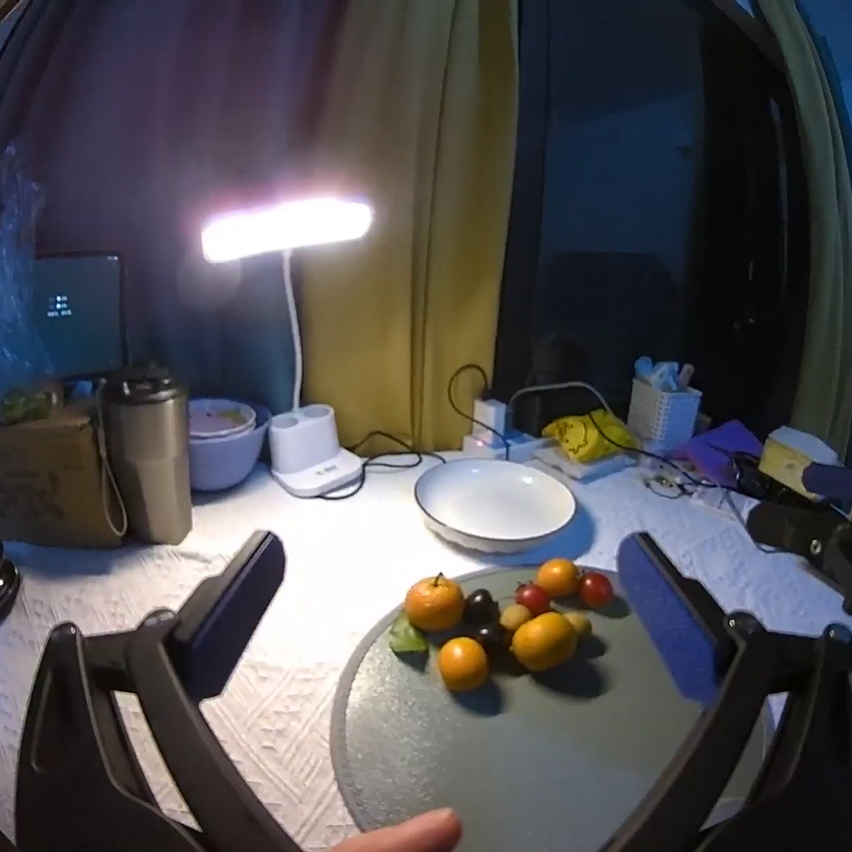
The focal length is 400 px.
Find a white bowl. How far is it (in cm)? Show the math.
Location: (482, 504)
Endpoints: (419, 505), (576, 505)
Apparent size = 576 - 419 = 157 px
Real size ≈ 17.2 cm
Distance = focal length × real size / apparent size = 400 × 17.2 / 157 = 43.8 cm
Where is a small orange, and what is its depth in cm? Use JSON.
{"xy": [463, 660], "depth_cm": 21.7}
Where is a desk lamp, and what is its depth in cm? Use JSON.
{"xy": [310, 465], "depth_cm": 48.1}
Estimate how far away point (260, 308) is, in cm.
43.4
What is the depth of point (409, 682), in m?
0.23
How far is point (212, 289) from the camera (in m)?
0.44
